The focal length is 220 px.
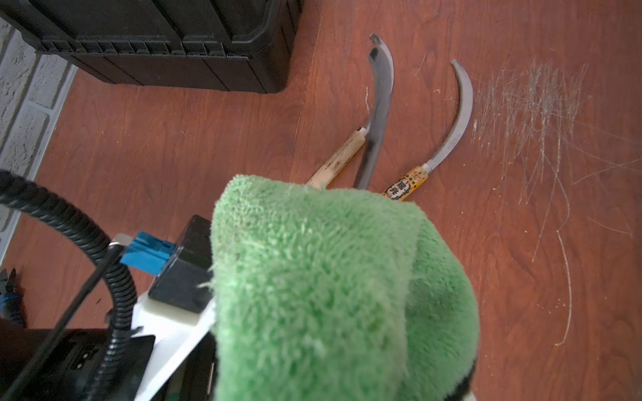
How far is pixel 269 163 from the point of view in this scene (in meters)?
0.35

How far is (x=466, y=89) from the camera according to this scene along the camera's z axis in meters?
0.31

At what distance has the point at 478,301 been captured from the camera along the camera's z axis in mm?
265

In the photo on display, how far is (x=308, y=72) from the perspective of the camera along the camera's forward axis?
1.205 feet

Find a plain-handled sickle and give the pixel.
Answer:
[339,158]

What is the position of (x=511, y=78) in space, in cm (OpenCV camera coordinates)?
(27.8, -15.1, 30.9)

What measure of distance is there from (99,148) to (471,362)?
1.901 ft

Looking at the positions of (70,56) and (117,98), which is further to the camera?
(117,98)

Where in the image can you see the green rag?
(330, 294)

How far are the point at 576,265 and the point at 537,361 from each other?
11.0 centimetres

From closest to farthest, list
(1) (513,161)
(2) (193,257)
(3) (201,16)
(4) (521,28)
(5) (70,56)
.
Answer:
1. (2) (193,257)
2. (3) (201,16)
3. (1) (513,161)
4. (4) (521,28)
5. (5) (70,56)

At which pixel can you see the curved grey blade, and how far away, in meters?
(379,100), 0.333 meters

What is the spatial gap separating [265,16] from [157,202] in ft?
1.01

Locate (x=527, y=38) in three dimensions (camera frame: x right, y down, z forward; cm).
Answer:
(30.7, -20.7, 31.6)

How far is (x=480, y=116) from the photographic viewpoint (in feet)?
1.00

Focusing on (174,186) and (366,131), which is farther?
(174,186)

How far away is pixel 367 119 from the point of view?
0.33 m

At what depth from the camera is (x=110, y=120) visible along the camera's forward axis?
42.8 cm

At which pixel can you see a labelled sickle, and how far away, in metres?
[455,129], 0.300 metres

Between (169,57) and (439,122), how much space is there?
375 mm

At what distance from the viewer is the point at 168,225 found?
1.183 feet
